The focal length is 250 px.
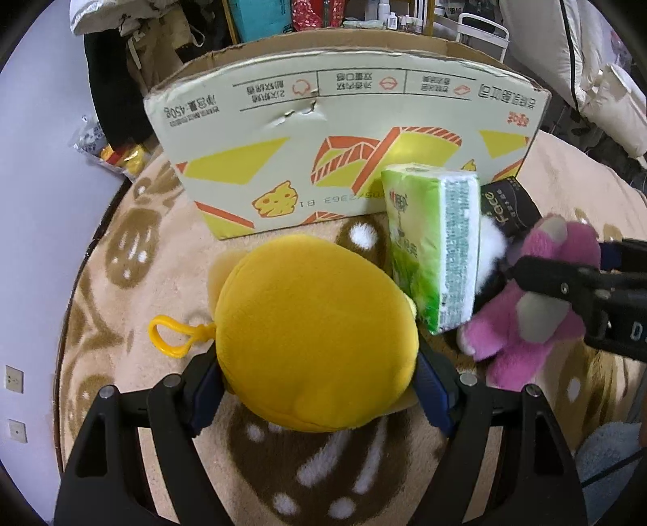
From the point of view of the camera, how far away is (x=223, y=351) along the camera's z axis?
0.083 metres

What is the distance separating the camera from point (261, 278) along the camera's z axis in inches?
3.57

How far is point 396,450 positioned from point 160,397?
0.125 meters

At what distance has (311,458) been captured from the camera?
0.355ft

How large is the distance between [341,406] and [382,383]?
0.017m

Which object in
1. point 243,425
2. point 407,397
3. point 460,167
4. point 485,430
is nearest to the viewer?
point 485,430

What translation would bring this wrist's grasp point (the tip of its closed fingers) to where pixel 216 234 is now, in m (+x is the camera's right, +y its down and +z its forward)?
(-0.070, -0.055, 0.030)

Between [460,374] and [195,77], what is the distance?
6.15 inches

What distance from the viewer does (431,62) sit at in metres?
0.077

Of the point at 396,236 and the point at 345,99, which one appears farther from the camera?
the point at 396,236

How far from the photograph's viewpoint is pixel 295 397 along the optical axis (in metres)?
0.079

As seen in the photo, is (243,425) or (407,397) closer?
(407,397)

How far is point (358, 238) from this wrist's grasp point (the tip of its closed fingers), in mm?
65

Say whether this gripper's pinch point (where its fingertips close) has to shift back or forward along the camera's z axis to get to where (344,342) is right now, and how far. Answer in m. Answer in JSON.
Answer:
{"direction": "back", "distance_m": 0.048}

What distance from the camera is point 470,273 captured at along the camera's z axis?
0.091 metres

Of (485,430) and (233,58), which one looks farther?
(233,58)

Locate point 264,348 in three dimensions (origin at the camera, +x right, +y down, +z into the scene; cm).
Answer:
(-1.9, 3.0, 8.3)

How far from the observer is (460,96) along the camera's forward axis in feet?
0.305

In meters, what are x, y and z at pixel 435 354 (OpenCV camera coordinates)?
(0.046, 0.036, 0.086)

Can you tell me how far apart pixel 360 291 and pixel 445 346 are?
0.280 feet

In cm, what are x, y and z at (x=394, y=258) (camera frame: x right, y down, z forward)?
(4.2, -0.3, 13.5)

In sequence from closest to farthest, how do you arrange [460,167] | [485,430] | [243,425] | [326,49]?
[485,430]
[326,49]
[243,425]
[460,167]

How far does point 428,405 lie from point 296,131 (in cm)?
13.0

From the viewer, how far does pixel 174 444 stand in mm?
44

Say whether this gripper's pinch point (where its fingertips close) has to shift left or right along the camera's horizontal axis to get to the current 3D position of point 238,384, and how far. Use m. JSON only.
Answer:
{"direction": "left", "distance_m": 0.029}

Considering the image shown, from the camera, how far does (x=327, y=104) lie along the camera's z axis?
9.6cm

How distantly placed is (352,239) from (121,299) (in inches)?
8.25
